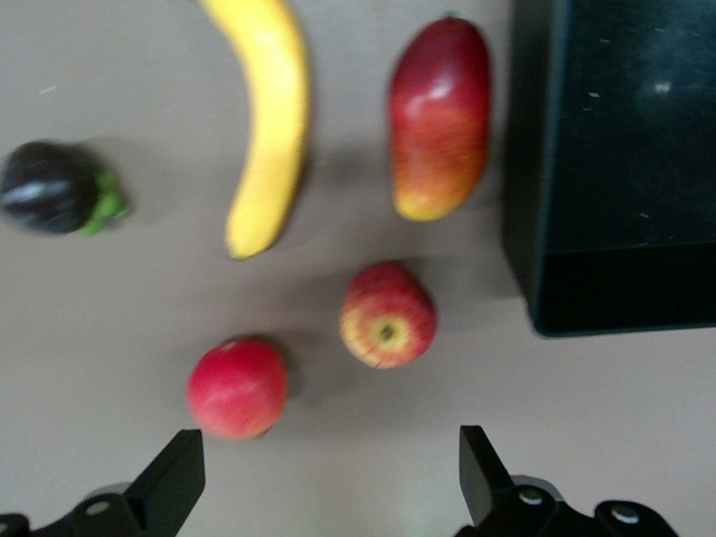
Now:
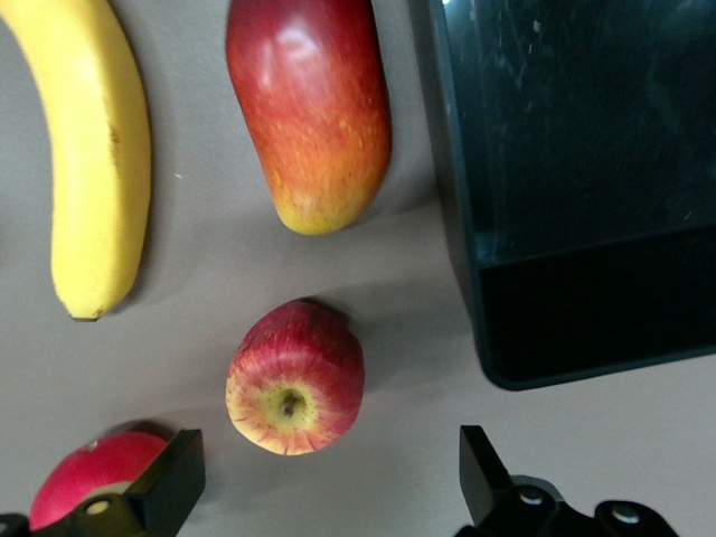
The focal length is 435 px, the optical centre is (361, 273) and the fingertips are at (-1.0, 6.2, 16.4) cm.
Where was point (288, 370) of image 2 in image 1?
[394, 311]
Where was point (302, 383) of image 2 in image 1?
[401, 320]
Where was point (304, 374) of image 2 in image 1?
[404, 314]
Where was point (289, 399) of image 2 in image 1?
[387, 330]
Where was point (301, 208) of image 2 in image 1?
[418, 205]
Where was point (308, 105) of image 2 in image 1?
[443, 144]
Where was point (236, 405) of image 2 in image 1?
[353, 330]
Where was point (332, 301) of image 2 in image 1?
[411, 265]
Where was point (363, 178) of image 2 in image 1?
[464, 191]
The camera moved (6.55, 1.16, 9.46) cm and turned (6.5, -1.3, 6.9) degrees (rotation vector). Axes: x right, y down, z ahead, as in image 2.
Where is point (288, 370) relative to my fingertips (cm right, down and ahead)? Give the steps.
In image 1: (394, 311)
Lens distortion: small
Corrected for the turn = (394, 311) rotated by (-6.5, 1.3, -6.9) degrees = (412, 357)
Disparity in x = 412 - 288 = 124 px
Pixels from centre = 412 - 361 = 51 px
Depth = (focal length · move right - pixels from centre · move ahead) / disparity = (435 · 6.55 - 51 · 9.46) / 124 = (2849.25 - 482.46) / 124 = 2366.79 / 124 = 19.1 cm
Right of the camera = (x - centre x) · depth / focal length = (288 - 361) · 19.1 / 435 = -3.2 cm
Down from the camera = (y - centre y) · depth / focal length = (370 - 273) · 19.1 / 435 = 4.3 cm
Offset = (right, down, depth) - fingertips = (-3.2, 4.3, 19.1) - (-1.0, 6.2, 16.4) = (-2.2, -1.9, 2.7) cm
Is that point where the fingertips would close? no
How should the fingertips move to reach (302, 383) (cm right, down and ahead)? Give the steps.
In image 1: (401, 320)
Lens distortion: small
Corrected for the turn = (401, 320) rotated by (-6.5, 1.3, -6.9) degrees = (420, 365)
Disparity in x = 420 - 302 = 118 px
Pixels from centre = 420 - 361 = 59 px
Depth = (focal length · move right - pixels from centre · move ahead) / disparity = (435 · 6.55 - 59 · 9.46) / 118 = (2849.25 - 558.14) / 118 = 2291.11 / 118 = 19.4 cm
Right of the camera = (x - centre x) · depth / focal length = (302 - 361) · 19.4 / 435 = -2.6 cm
Down from the camera = (y - centre y) · depth / focal length = (383 - 273) · 19.4 / 435 = 4.9 cm
Offset = (right, down, depth) - fingertips = (-2.6, 4.9, 19.4) - (-1.0, 6.2, 16.4) = (-1.6, -1.3, 3.0) cm
Is that point where the fingertips would close? no
